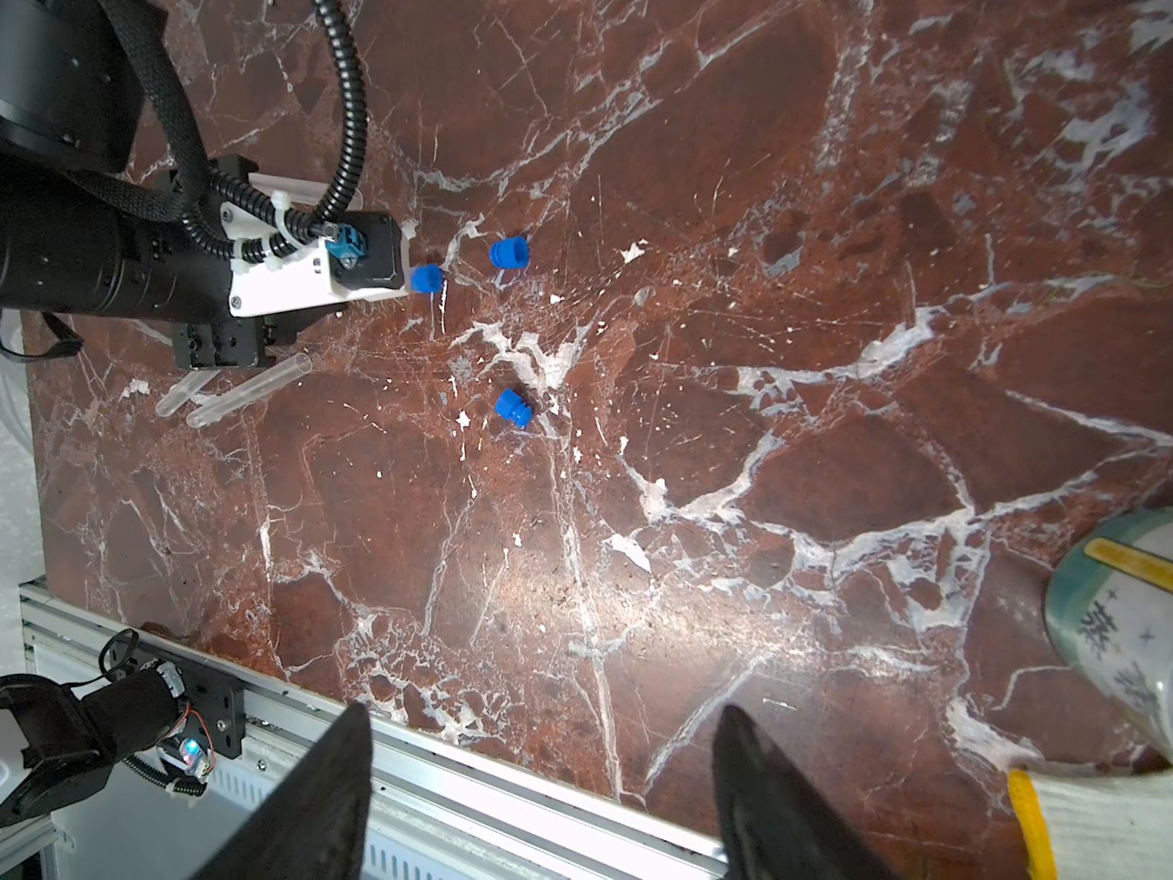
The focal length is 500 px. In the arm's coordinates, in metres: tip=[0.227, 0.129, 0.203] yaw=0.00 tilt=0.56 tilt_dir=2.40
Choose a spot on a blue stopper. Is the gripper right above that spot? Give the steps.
Blue stopper: pixel (508, 251)
Spot straight below the gripper: (693, 510)
Gap right in the image ≈ -0.106 m
Gap up in the image ≈ 0.136 m
Image right, in the arm's axes = (cos(yaw), sin(yaw)) = (cos(0.00), sin(0.00)) = (1.000, 0.000)
Image up, in the arm's axes = (-sin(yaw), cos(yaw)) = (0.000, 1.000)
Move = gap right × image right + gap up × image up = -0.106 × (1.000, 0.000) + 0.136 × (0.000, 1.000) = (-0.106, 0.136) m
Goal = tip + move = (0.227, 0.129) + (-0.106, 0.136) = (0.121, 0.265) m
Distance to move = √((-0.106)² + 0.136²) = 0.172 m
Lined up (within 0.02 m)? 0.172 ≥ 0.02, so no
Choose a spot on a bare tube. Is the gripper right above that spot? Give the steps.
Bare tube: pixel (293, 368)
Spot straight below the gripper: (693, 510)
Gap right in the image ≈ -0.294 m
Gap up in the image ≈ 0.075 m
Image right, in the arm's axes = (cos(yaw), sin(yaw)) = (cos(0.00), sin(0.00)) = (1.000, 0.000)
Image up, in the arm's axes = (-sin(yaw), cos(yaw)) = (0.000, 1.000)
Move = gap right × image right + gap up × image up = -0.294 × (1.000, 0.000) + 0.075 × (0.000, 1.000) = (-0.294, 0.075) m
Goal = tip + move = (0.227, 0.129) + (-0.294, 0.075) = (-0.067, 0.204) m
Distance to move = √((-0.294)² + 0.075²) = 0.303 m
Lined up (within 0.02 m)? 0.303 ≥ 0.02, so no
